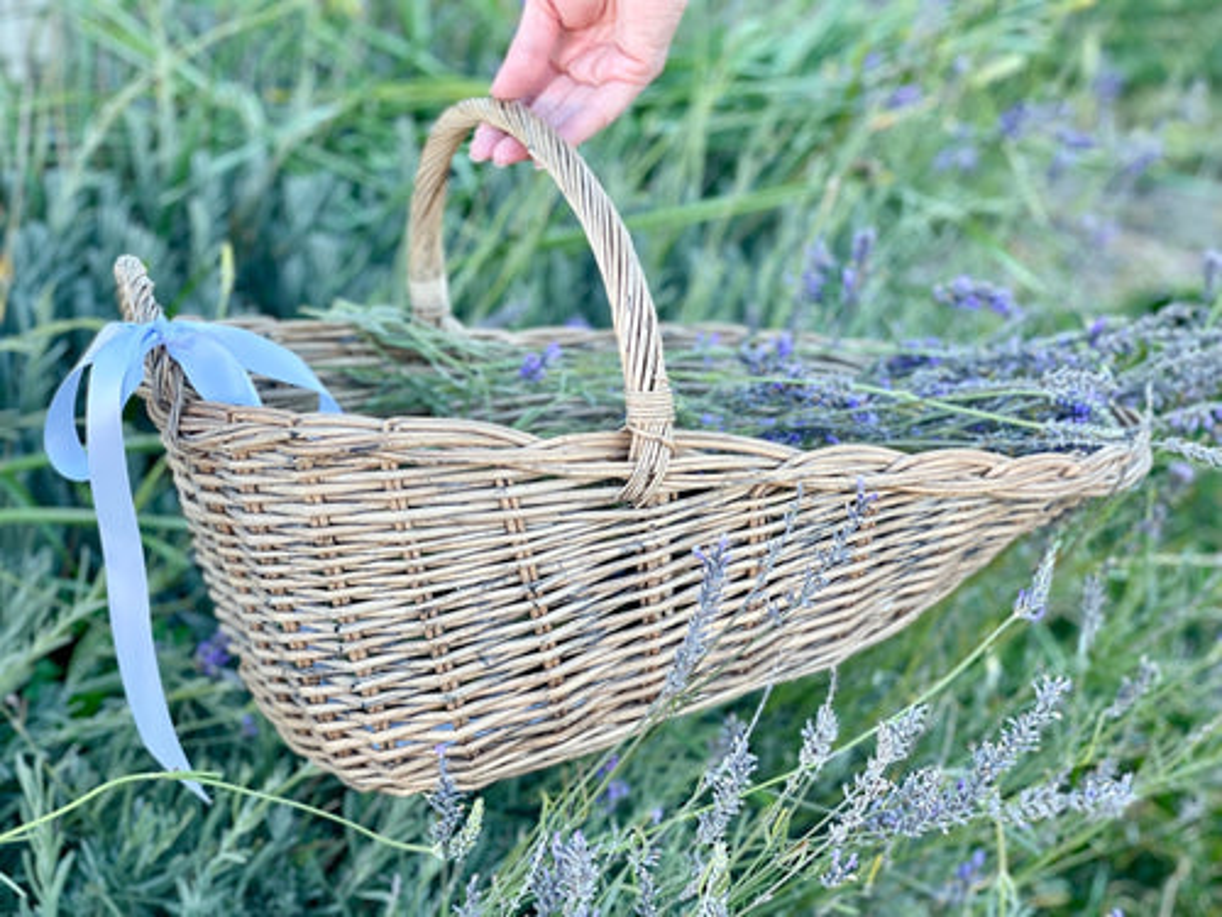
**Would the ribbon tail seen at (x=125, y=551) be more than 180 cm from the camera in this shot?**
nope

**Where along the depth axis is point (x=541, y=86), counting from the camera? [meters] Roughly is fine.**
1.16 m

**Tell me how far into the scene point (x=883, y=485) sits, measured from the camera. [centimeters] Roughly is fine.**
103 cm

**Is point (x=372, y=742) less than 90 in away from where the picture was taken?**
yep

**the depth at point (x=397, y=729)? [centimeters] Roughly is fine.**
101 cm

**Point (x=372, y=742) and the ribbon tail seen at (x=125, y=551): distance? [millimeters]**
158 mm

